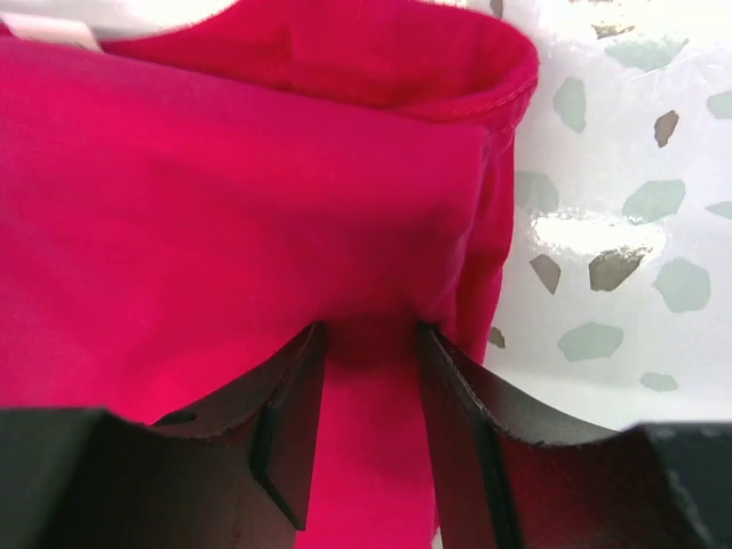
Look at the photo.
Q1. In a list sorted by decreasing x-coordinate, would an object exactly at the image centre come before or after the red cloth seen at (x=191, y=214)?
A1. before

Q2. If the image were mirrored left to right before planning, on which side, left or right, would the white label seen at (x=31, y=28) appear?
A2. right

Q3. Relative to the red cloth seen at (x=191, y=214), is steering to the right a move away from or toward it?
A3. away from

